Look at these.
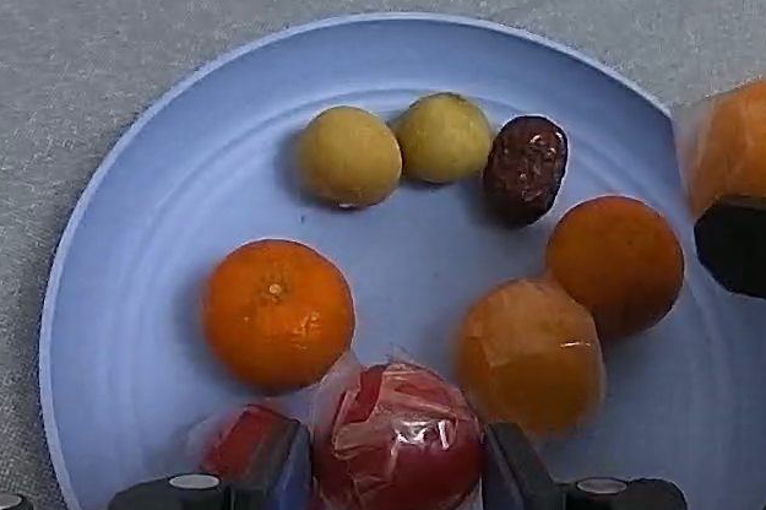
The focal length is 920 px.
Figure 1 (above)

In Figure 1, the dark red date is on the right.
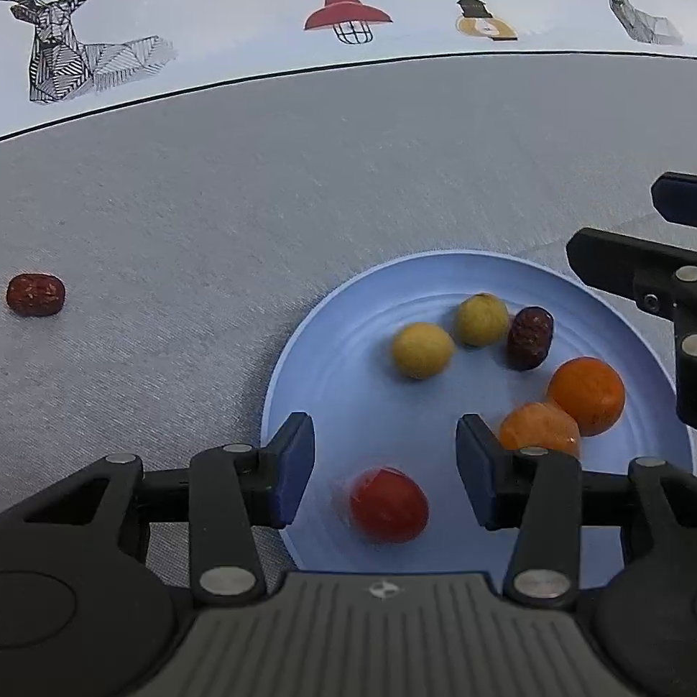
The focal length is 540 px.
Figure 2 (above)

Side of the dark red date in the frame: right.
